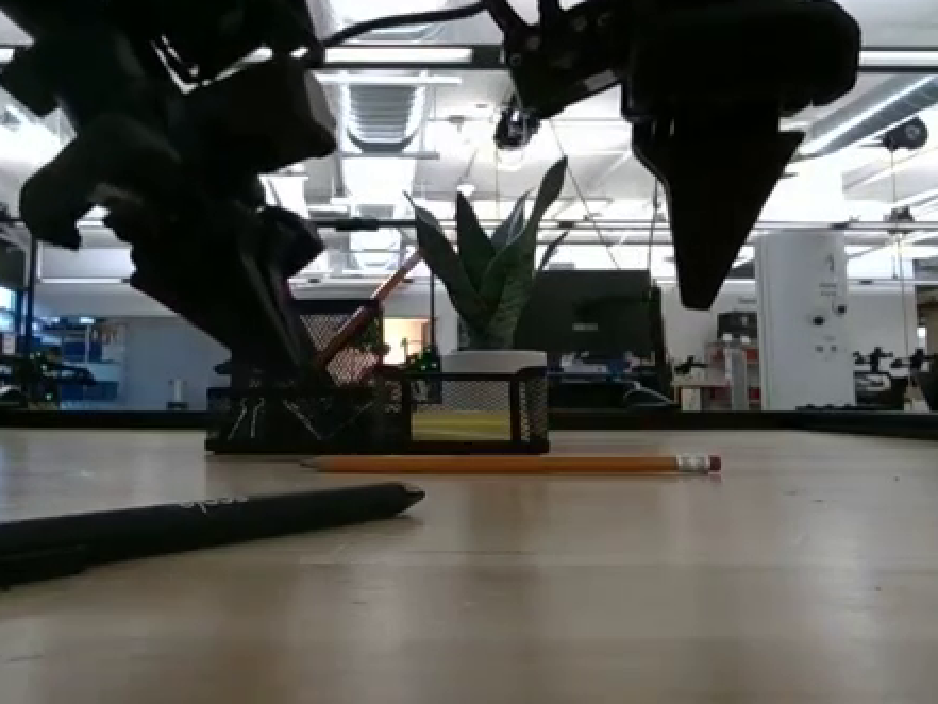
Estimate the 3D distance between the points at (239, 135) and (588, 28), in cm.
15.1
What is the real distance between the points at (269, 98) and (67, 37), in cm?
11.1
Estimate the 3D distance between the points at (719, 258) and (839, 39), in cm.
10.7
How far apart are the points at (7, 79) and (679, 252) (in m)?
0.326
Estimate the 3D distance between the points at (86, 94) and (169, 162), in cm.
5.8
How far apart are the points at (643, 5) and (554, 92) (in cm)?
4.6
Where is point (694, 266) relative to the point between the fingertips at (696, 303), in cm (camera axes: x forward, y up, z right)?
-1.1, 1.5, -0.6
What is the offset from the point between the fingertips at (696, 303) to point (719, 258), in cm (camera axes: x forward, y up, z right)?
-1.6, 1.8, 0.2
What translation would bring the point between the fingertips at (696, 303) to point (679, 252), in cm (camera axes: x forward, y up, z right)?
-1.1, 2.1, -1.2
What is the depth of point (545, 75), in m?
0.286
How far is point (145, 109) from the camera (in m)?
0.242
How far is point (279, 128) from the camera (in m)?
0.314
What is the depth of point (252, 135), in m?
0.313
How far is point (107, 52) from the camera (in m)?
0.328
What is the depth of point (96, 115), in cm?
24.1
